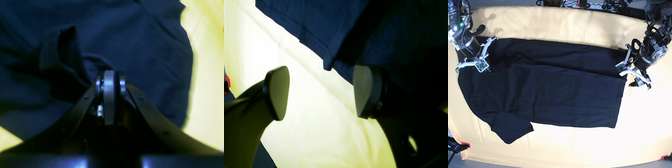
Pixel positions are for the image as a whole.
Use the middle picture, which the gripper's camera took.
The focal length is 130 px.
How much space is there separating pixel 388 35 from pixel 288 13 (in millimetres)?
184

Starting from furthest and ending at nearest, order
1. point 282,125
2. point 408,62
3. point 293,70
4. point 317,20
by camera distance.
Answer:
1. point 282,125
2. point 293,70
3. point 317,20
4. point 408,62

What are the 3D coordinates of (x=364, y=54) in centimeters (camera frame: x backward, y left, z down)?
(-16.2, -3.5, -3.7)

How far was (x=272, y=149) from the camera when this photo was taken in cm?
56.4

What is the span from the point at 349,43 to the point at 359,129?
0.424 feet

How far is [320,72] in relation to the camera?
22.1cm

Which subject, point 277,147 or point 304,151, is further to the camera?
point 277,147

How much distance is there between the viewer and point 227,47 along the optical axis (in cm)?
58.5

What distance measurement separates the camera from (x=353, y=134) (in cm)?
21.3

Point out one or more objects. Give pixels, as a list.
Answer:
- red clip (228, 80)

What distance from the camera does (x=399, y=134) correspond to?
0.234 ft

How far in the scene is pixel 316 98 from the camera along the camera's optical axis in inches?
9.71

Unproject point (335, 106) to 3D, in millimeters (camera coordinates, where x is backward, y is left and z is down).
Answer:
(-221, 2, 40)

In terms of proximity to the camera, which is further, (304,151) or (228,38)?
(228,38)

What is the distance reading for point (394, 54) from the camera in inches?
5.59

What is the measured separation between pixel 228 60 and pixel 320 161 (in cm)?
71.8

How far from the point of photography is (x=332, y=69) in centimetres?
20.1

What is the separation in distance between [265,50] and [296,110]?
18.2 cm
